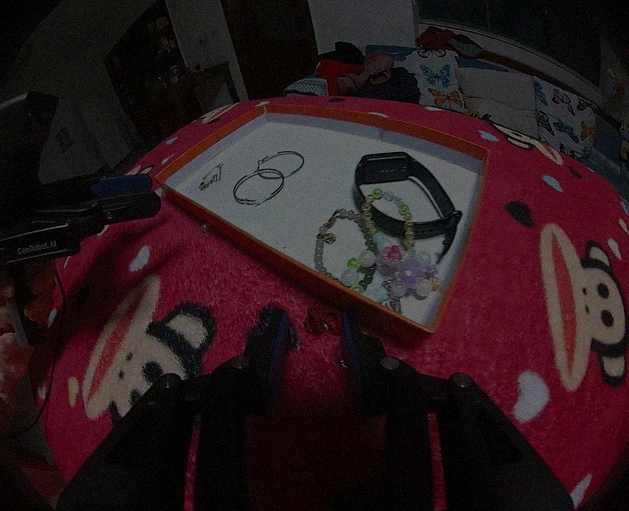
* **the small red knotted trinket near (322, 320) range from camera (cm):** 13.4
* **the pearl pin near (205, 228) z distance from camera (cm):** 19.2
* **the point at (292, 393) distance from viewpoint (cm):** 11.1
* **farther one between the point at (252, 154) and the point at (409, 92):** point at (409, 92)
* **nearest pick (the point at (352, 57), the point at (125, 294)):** point at (125, 294)
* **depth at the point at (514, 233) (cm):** 14.5
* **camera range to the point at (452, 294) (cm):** 12.9
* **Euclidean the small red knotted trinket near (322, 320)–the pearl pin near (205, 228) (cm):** 13.0
